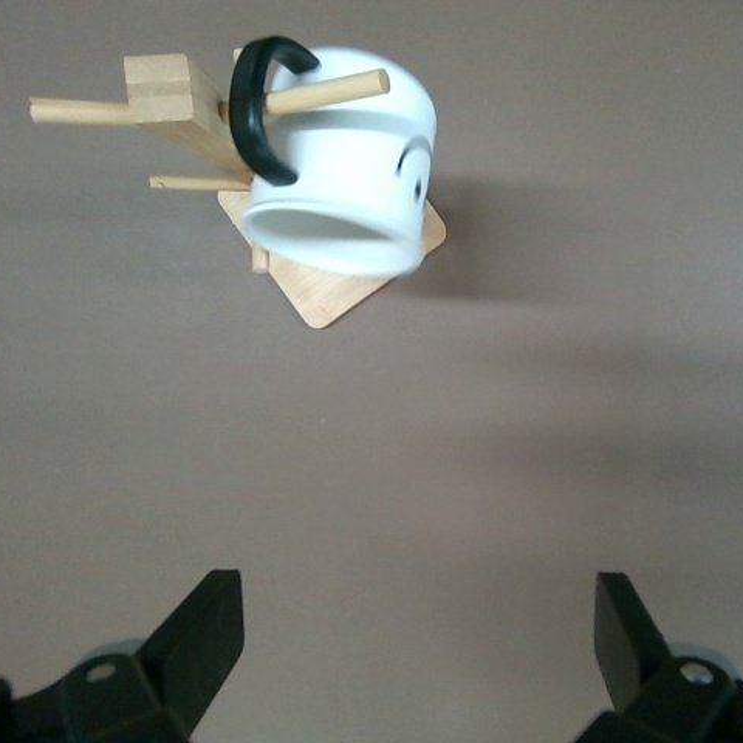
Question: Check whether the cup near (344, 169) measures more than 2.5 in from side to side. True or false?
Answer: true

Question: What depth would a depth sensor at the camera report for the handle near (282, 50)?
Answer: 10.1 in

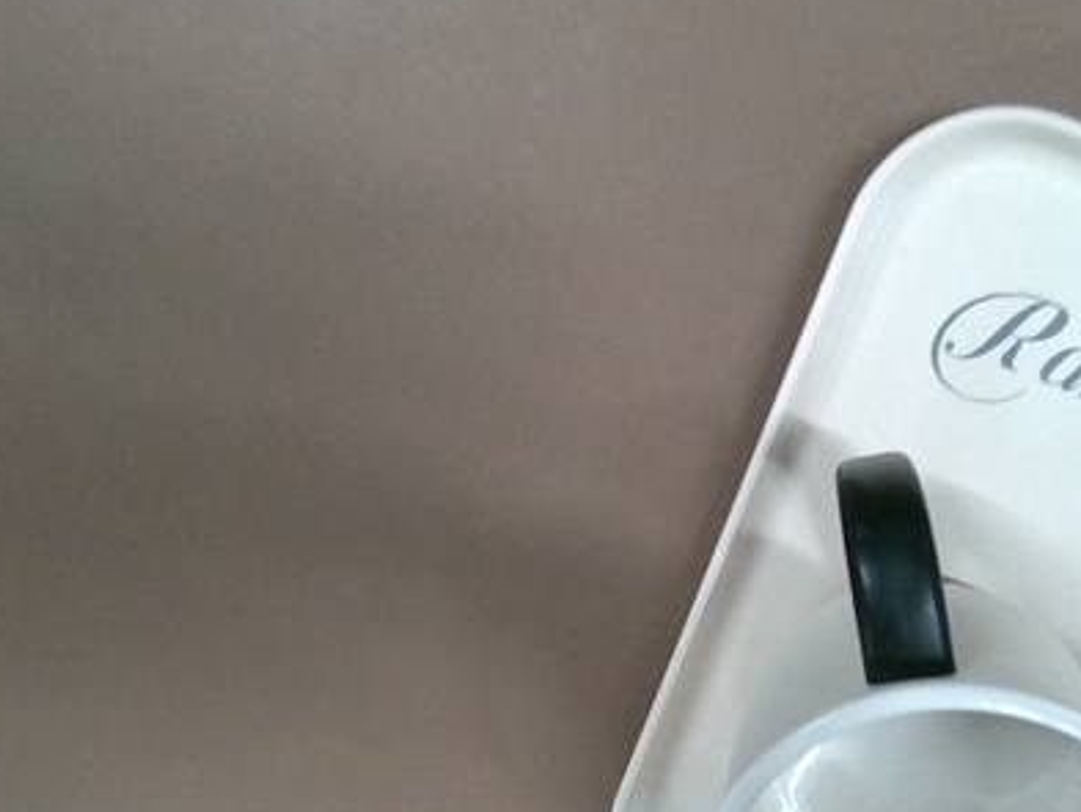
Question: What depth would a depth sensor at the camera report for the handle near (889, 538)?
Answer: 7.4 in

